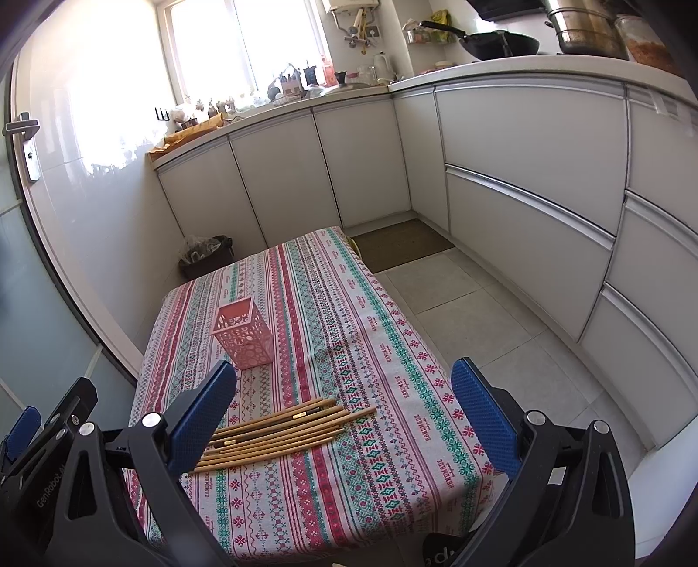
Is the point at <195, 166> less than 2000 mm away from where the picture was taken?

Yep

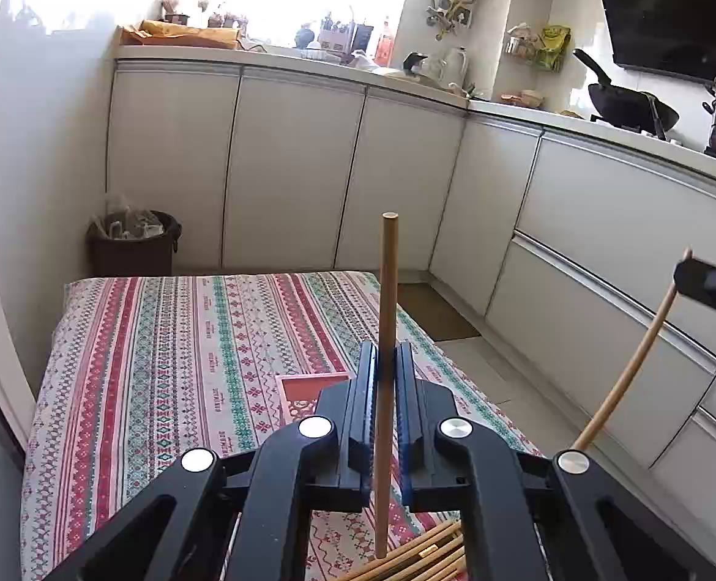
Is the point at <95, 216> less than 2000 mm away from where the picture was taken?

Yep

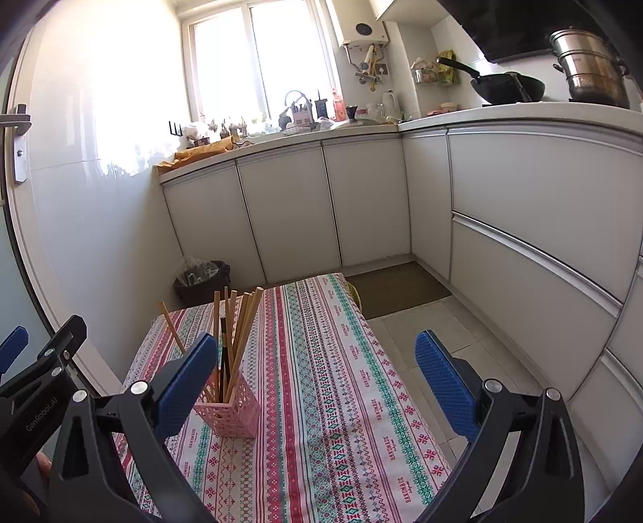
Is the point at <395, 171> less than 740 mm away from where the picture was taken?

Nope

